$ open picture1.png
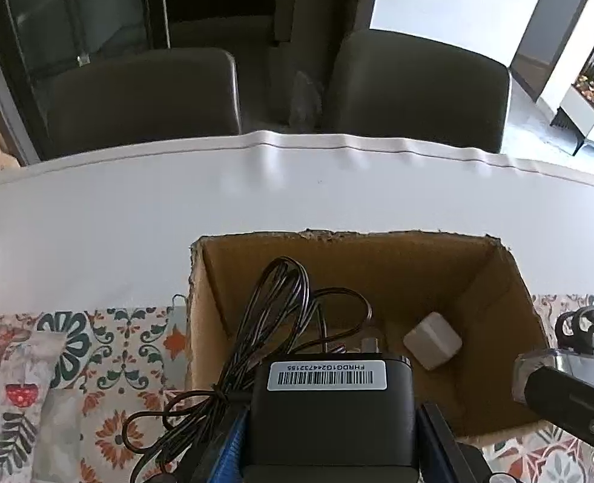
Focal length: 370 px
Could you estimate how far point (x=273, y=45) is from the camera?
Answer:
57.8 in
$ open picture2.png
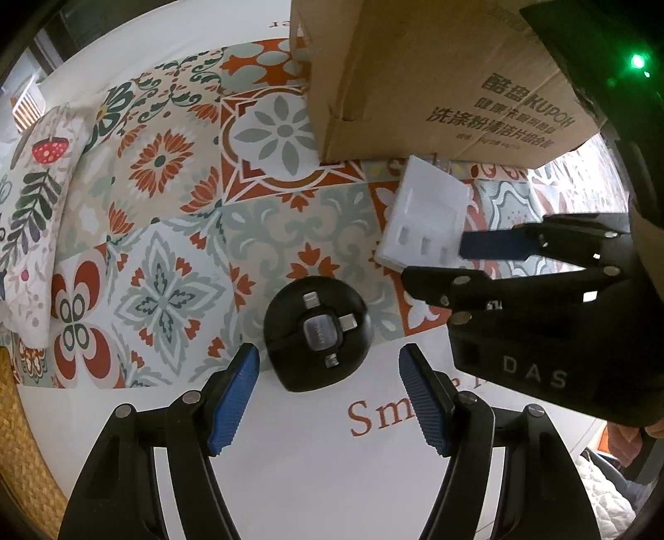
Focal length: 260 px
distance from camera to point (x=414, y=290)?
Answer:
5.0 in
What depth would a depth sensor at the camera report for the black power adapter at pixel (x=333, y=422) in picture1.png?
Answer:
3.7 in
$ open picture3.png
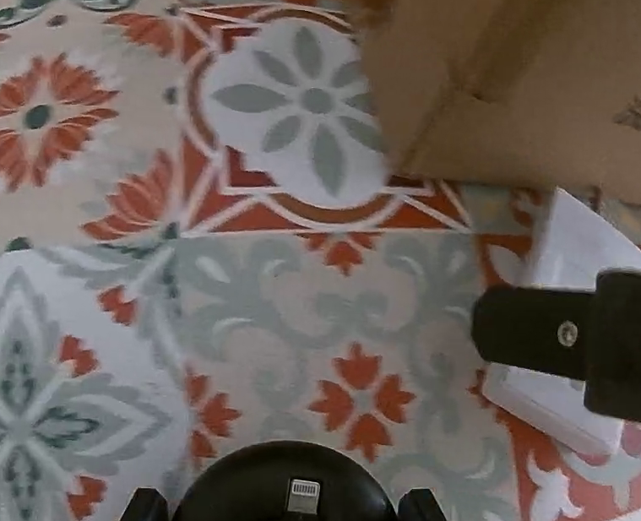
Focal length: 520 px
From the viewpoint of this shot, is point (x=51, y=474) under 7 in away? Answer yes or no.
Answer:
Yes
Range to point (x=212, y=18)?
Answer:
7.0 in
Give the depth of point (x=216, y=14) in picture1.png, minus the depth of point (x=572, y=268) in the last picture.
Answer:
100.1 in
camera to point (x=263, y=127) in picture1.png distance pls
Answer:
68.5 in
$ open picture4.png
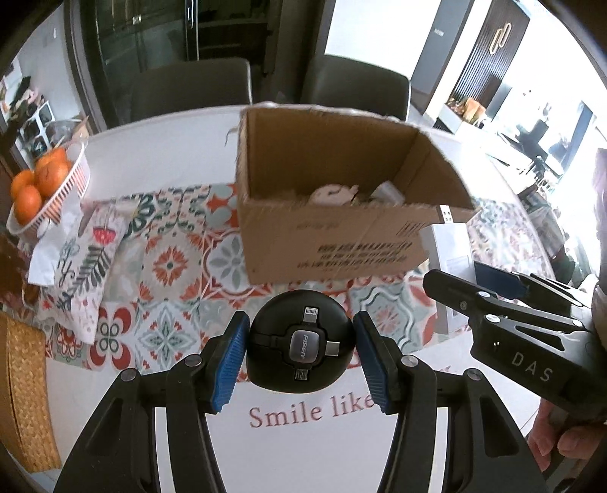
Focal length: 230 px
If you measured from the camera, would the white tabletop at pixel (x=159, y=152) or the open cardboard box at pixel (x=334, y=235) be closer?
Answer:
The open cardboard box
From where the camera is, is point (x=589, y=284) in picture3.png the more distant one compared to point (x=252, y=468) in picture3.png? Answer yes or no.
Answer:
Yes
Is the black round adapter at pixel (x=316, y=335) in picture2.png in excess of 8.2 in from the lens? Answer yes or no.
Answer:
No
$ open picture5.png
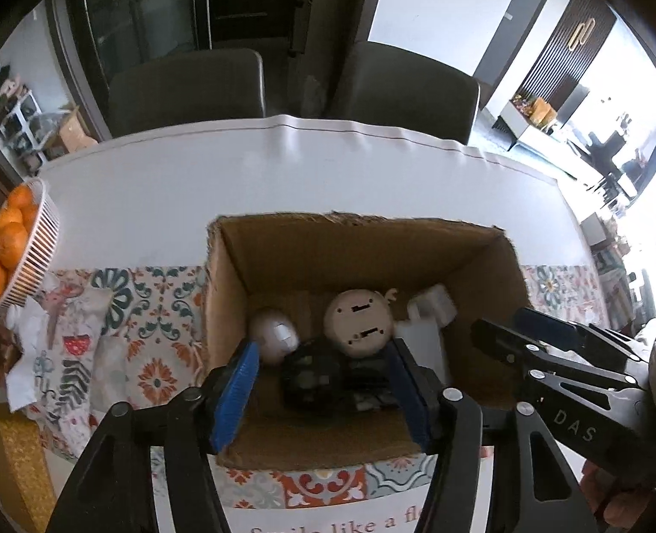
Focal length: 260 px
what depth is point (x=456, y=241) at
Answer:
7.9 in
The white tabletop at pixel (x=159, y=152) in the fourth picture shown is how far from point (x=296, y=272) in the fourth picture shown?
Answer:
15.1 in
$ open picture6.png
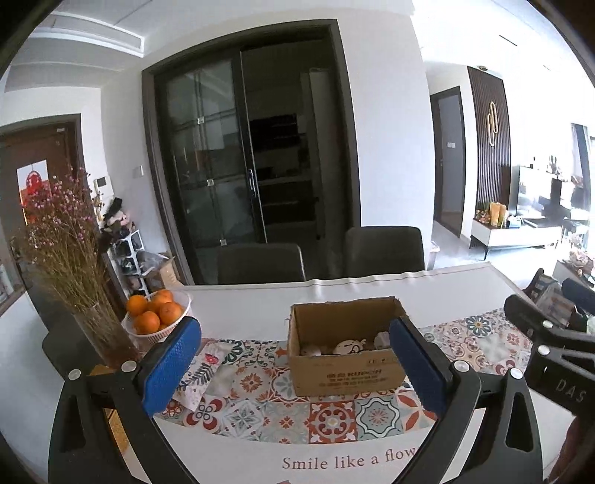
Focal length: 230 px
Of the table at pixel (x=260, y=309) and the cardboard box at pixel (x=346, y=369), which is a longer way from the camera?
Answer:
The table
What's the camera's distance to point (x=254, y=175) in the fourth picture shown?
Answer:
11.8 in
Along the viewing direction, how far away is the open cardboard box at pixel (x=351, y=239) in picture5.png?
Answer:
7.3 in
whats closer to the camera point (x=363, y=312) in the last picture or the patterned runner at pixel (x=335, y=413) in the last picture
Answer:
The patterned runner at pixel (x=335, y=413) in the last picture
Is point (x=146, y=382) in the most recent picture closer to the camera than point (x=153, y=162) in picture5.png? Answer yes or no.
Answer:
Yes
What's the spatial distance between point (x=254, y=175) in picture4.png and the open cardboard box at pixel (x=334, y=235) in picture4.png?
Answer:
6.6 in
